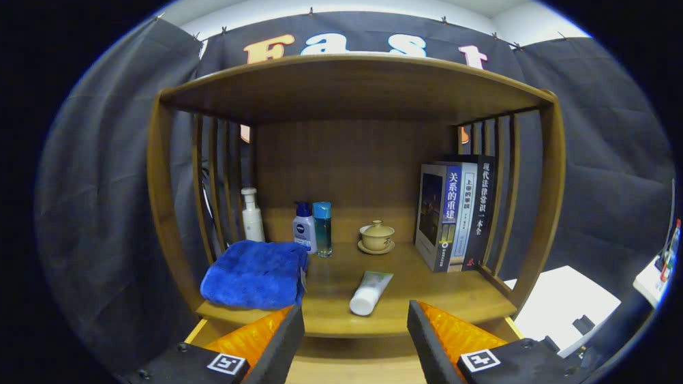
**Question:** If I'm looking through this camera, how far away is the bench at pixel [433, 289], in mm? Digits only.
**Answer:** 348

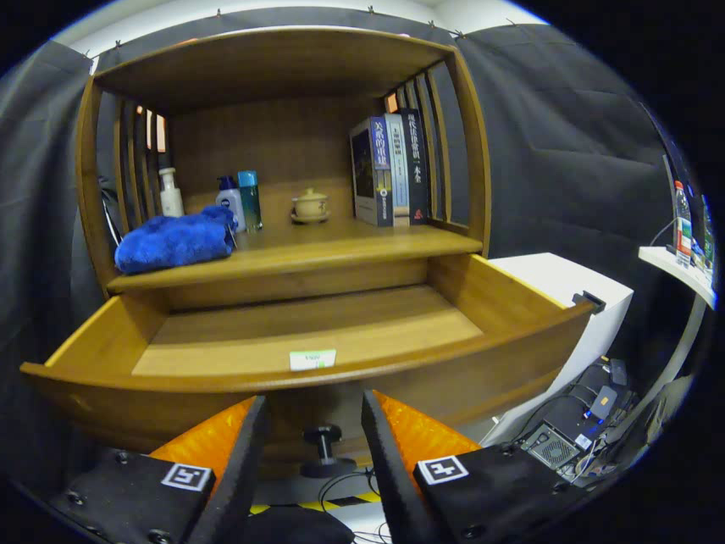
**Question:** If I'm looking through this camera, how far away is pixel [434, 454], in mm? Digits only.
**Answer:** 80

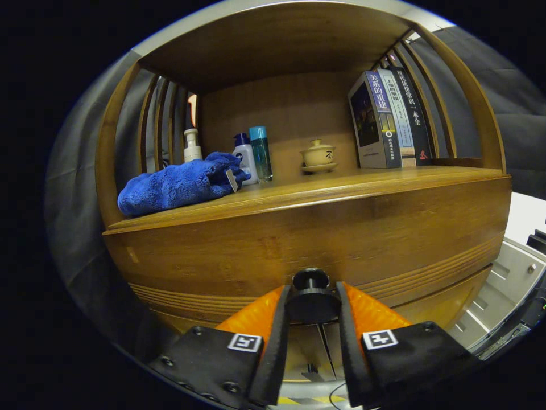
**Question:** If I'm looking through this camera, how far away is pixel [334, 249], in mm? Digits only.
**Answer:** 138

